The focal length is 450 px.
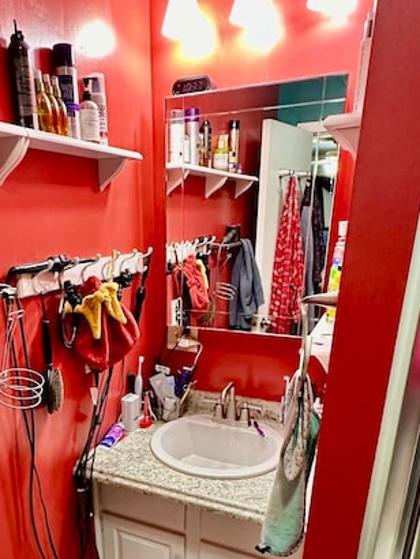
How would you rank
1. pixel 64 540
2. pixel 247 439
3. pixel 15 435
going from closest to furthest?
pixel 15 435 → pixel 64 540 → pixel 247 439

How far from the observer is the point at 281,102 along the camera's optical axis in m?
1.89

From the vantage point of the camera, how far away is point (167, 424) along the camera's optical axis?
1.84 m

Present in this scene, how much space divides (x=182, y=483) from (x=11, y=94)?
48.5 inches

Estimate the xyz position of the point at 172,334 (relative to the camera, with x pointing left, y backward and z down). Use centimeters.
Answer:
(18, -206, 27)

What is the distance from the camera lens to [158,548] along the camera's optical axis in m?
1.53

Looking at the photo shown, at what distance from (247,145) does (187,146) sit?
0.23 metres

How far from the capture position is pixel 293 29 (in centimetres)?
185

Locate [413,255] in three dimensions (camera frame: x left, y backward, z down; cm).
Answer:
(-33, -86, -2)

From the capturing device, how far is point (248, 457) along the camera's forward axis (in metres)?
1.78

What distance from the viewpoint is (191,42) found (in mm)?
1964

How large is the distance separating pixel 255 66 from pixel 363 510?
5.15 feet

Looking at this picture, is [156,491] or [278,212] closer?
[156,491]

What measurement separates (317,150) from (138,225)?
2.31ft

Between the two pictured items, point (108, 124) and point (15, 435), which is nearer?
point (15, 435)

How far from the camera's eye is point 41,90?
4.30ft

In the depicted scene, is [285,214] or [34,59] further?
[285,214]

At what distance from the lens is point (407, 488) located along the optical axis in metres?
0.99

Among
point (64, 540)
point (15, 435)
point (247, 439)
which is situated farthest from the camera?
point (247, 439)

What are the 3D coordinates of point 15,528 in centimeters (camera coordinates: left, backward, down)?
(59, -119, 76)

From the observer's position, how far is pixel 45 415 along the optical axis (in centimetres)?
134

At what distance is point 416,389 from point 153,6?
1.71 meters

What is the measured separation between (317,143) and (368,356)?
1.16 meters
